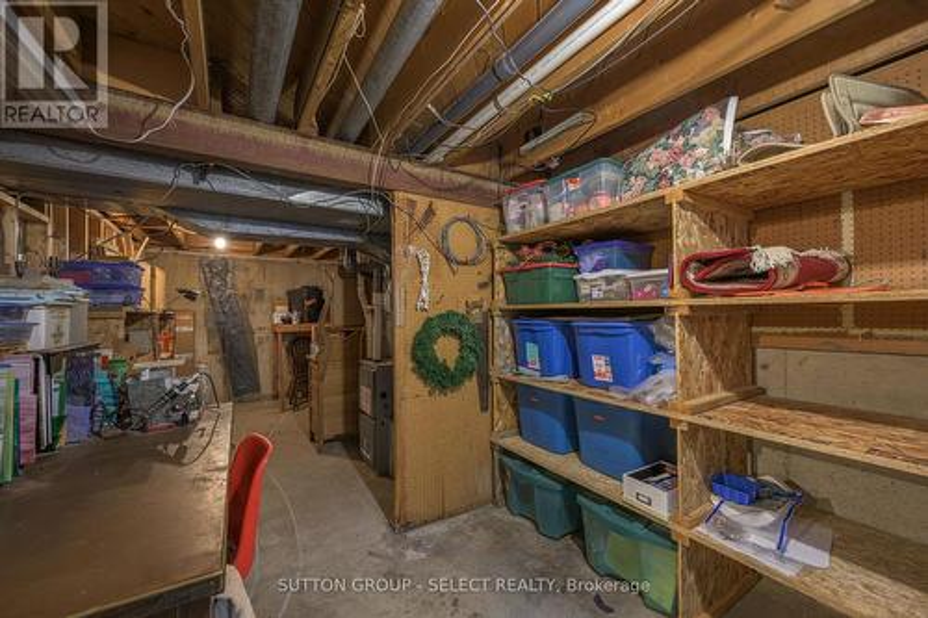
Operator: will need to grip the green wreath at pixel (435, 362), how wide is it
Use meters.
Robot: 0.47
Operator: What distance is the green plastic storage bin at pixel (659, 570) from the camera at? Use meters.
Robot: 2.04
